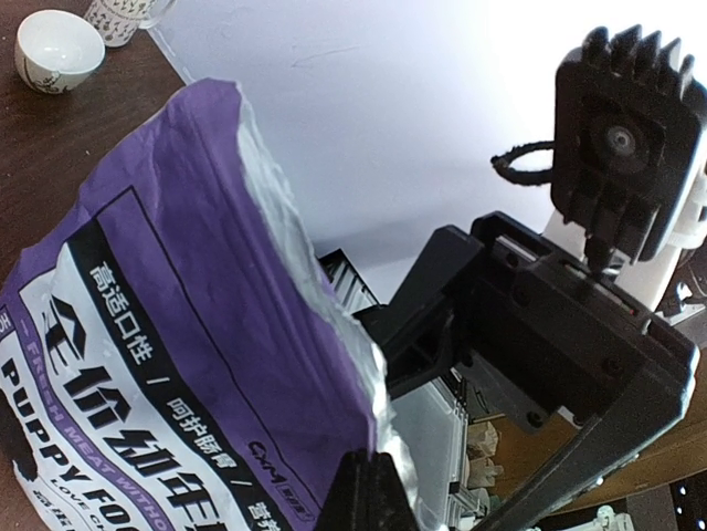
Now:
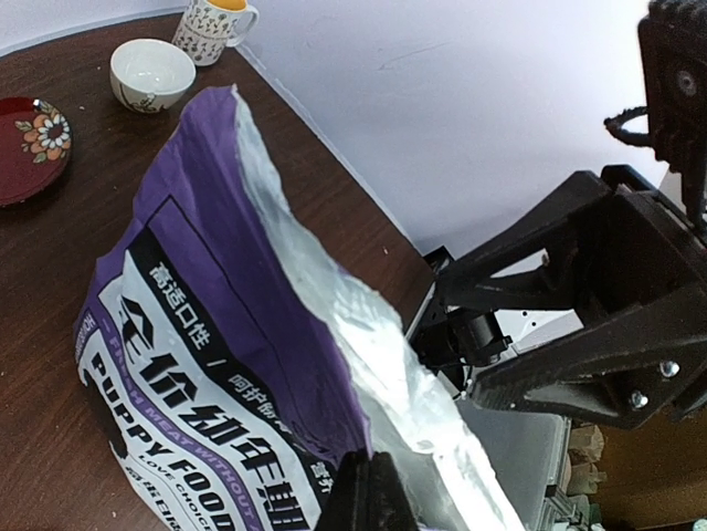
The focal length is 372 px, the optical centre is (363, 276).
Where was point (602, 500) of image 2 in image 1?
[500, 492]
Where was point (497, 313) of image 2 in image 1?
hidden
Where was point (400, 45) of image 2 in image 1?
[316, 44]
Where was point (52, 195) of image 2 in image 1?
out of view
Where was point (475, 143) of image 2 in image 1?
[380, 148]
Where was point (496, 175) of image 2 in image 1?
[398, 181]
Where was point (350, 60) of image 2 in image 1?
[263, 54]
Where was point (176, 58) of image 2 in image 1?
[86, 35]
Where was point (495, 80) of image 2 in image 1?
[407, 87]
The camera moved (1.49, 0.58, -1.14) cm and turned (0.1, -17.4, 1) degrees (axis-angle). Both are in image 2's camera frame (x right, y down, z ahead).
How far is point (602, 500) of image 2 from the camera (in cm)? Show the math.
Match in image 1: (500, 492)
Lens distortion: too large to triangulate
Estimated depth ≈ 186.3 cm
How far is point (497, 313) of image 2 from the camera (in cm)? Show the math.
Match in image 1: hidden, so can't triangulate
Estimated depth ≈ 46.3 cm
